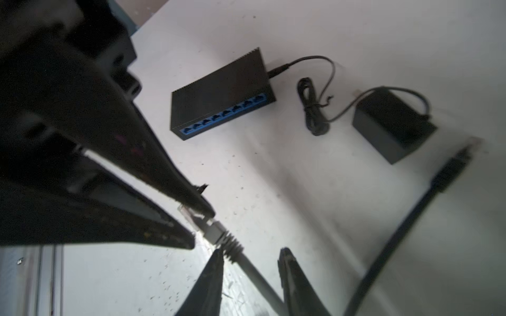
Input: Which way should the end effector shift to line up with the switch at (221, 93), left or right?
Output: Left.
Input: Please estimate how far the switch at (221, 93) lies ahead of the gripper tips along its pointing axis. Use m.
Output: 0.169 m.
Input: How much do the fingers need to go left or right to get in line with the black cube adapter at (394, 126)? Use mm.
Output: Right: 105 mm.
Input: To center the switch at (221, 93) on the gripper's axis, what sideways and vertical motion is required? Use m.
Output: Left: 0.035 m, up: 0.052 m.
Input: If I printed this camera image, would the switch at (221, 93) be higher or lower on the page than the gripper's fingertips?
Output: Higher.
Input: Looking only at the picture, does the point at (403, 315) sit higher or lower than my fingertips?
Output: Lower.
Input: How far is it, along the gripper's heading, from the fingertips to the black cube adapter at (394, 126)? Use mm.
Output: 62 mm.
